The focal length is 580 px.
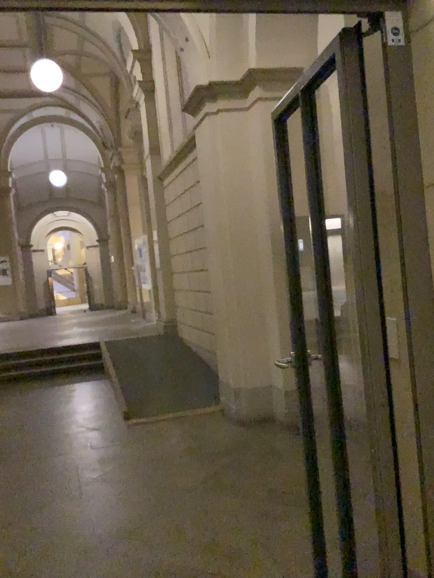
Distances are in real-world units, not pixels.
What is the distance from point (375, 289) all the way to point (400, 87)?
1.84ft

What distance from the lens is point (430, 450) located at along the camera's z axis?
5.31 feet

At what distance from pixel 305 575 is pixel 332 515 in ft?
1.99

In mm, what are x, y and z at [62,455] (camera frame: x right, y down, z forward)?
(-1266, 1363, 4764)

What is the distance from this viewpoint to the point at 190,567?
283 centimetres

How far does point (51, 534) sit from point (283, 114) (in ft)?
8.69

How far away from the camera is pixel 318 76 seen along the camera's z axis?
190 cm

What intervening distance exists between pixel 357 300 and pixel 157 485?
265 cm

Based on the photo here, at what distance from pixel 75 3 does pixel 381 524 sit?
1669 millimetres

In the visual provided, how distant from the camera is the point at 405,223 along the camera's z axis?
160cm

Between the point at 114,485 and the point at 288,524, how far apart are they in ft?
4.42

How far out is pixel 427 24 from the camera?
148 centimetres

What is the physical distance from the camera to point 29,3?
1.35 metres

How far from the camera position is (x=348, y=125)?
1.69 metres

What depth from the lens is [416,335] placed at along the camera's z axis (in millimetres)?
1630

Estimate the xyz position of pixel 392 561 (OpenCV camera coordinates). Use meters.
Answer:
(0.52, 0.81, 1.74)

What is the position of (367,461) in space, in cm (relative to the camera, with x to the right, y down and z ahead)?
(49, 56, 191)

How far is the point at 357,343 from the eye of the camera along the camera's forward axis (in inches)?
73.2
